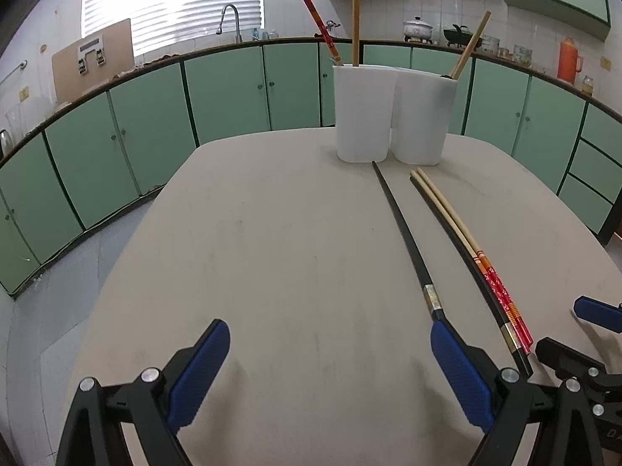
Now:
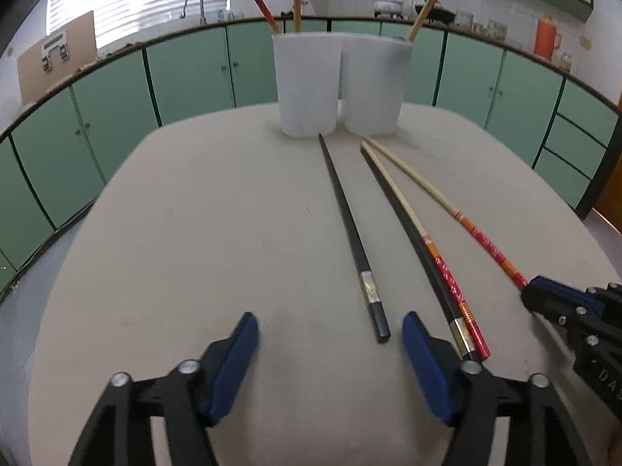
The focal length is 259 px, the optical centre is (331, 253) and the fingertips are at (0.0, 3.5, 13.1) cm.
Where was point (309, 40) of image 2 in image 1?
[367, 73]
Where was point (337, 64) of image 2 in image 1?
[392, 97]
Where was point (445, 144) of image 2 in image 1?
[483, 175]
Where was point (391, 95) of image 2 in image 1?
[438, 128]
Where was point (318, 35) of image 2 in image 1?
[374, 68]
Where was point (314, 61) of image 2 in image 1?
[371, 93]
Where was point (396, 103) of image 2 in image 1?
[441, 136]
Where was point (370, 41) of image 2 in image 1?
[422, 78]
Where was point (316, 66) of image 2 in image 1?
[373, 98]
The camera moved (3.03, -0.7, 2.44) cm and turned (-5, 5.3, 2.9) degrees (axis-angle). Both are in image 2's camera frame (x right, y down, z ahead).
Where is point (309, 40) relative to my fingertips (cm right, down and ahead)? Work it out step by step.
Same point in image 1: (367, 73)
Lens distortion: too large to triangulate
Estimated depth ≈ 18.3 cm
Right of the camera ≈ -2.0 cm
Down from the camera ≈ -20.3 cm
Offset = (right, down, depth) − fingertips = (-2.0, -20.3, 18.3) − (0.0, 3.5, 13.1) = (-2.0, -23.8, 5.2) cm
Between the fingers? no
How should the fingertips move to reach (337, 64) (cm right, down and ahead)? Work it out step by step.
Same point in image 1: (392, 97)
Lens distortion: too large to triangulate
Estimated depth ≈ 21.3 cm
Right of the camera ≈ 0.7 cm
Down from the camera ≈ -19.3 cm
Offset = (right, down, depth) − fingertips = (0.7, -19.3, 21.3) − (0.0, 3.5, 13.1) = (0.7, -22.8, 8.2) cm
Between the fingers? no
